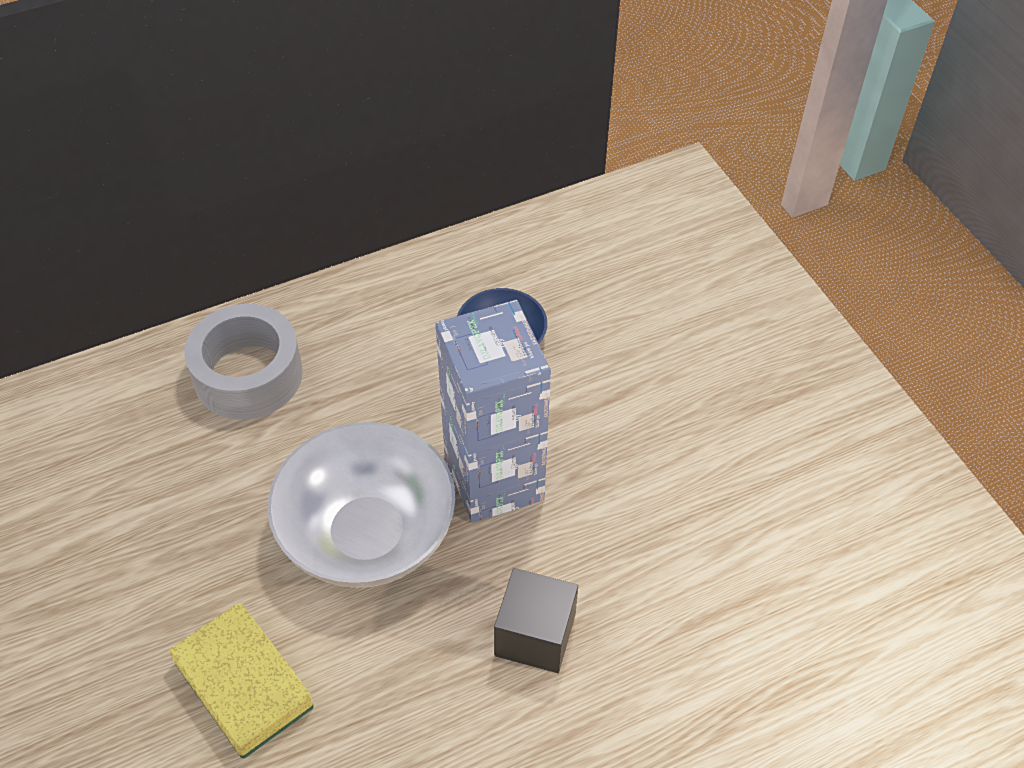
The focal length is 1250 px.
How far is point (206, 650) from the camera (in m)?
1.054
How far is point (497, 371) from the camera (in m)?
1.012
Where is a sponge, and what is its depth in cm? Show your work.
Position in the image: (241, 679)
Edge pixels: (204, 625), (280, 732)
Size in pixels = sqrt((280 - 204)^2 + (732 - 625)^2) = 131 px
Physical size ≈ 11.4 cm
Distance from the camera = focal length * physical size / size in pixels = 1250 * 11.4 / 131 = 108.8 cm
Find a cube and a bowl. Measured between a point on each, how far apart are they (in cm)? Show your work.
Cube: at (535, 620), depth ≈ 104.0 cm
Bowl: at (361, 504), depth ≈ 116.9 cm
Offset in the image plane ≈ 18.2 cm
Depth offset = 116.9 - 104.0 = 12.9 cm
Straight-line distance = sqrt(offset in the image plane^2 + depth offset^2) = sqrt(18.2^2 + 12.9^2) = 22.3 cm
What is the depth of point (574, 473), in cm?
119.6
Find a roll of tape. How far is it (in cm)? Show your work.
Position in the image: (234, 336)
Edge pixels: (230, 306), (257, 416)
Size in pixels = sqrt((257 - 230)^2 + (416 - 306)^2) = 113 px
Physical size ≈ 11.9 cm
Distance from the camera = focal length * physical size / size in pixels = 1250 * 11.9 / 113 = 131.6 cm
